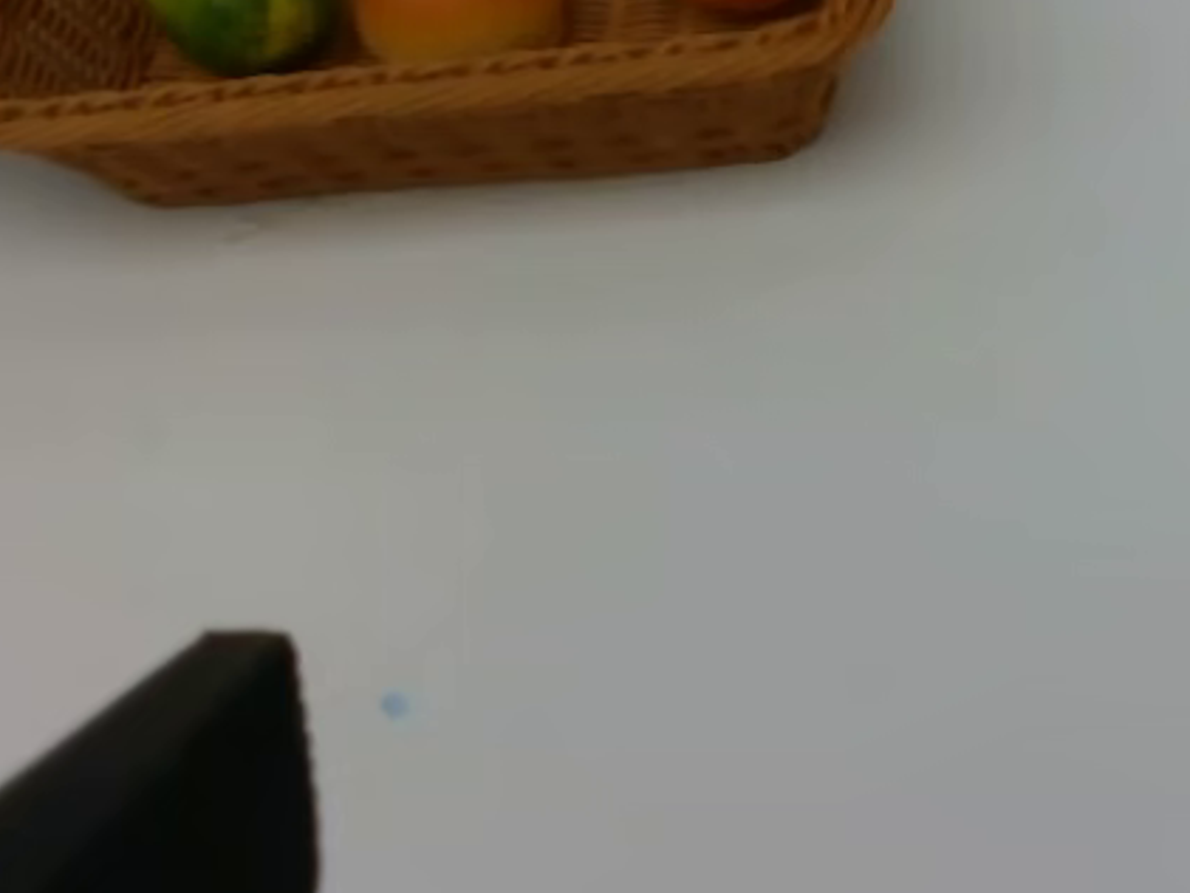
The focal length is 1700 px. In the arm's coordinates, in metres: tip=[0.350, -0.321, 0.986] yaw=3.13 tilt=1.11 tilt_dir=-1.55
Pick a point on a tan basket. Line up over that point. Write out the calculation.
Tan basket: at (453, 120)
Where the gripper would land: below the image
Gap right in the image ≈ -0.136 m
Gap up in the image ≈ 0.314 m
Image right, in the arm's axes = (cos(yaw), sin(yaw)) = (cos(3.13), sin(3.13)) = (-1.000, 0.012)
Image up, in the arm's axes = (-sin(yaw), cos(yaw)) = (-0.012, -1.000)
Move = gap right * image right + gap up * image up = -0.136 * (-1.000, 0.012) + 0.314 * (-0.012, -1.000) = (0.132, -0.316) m
Target = tip + move = (0.350, -0.321) + (0.132, -0.316) = (0.482, -0.637) m
Length of the move = sqrt(0.132^2 + (-0.316)^2) = 0.342 m
Lined up already (within 0.02 m)? 0.342 >= 0.02, so no
